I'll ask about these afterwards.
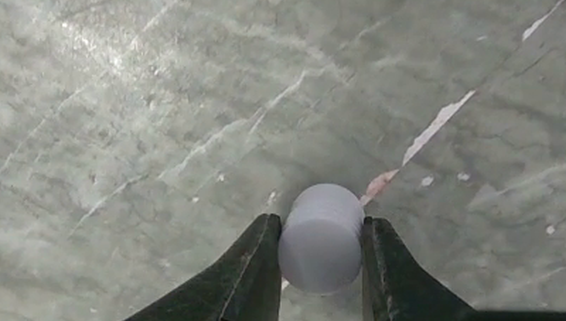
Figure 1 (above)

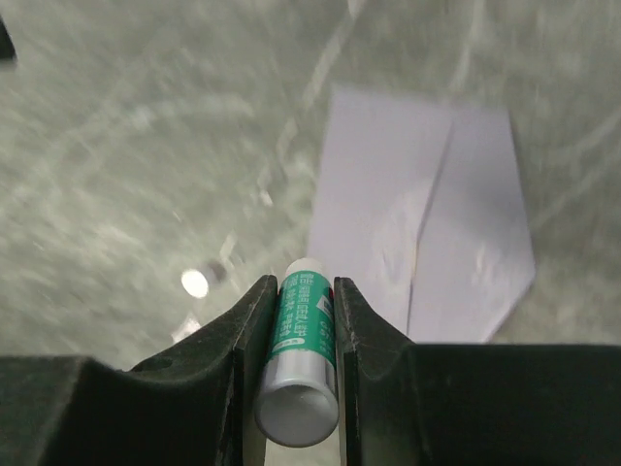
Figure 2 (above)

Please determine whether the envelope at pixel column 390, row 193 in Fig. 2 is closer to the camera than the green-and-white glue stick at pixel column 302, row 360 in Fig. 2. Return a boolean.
false
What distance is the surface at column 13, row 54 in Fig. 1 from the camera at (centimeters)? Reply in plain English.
The camera is 14.9 cm from the surface at column 13, row 54 in Fig. 1.
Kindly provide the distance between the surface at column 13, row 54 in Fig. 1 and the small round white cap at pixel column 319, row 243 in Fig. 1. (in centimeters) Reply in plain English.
Estimated: 8.4 cm.
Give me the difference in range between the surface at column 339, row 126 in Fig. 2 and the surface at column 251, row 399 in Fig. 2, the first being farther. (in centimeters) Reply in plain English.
My estimate is 22.6 cm.
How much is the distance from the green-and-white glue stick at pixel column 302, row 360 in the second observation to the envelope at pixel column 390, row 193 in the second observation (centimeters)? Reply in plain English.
It comes to 23.6 cm.
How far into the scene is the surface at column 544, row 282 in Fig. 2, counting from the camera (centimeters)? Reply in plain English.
It's 31.1 cm away.
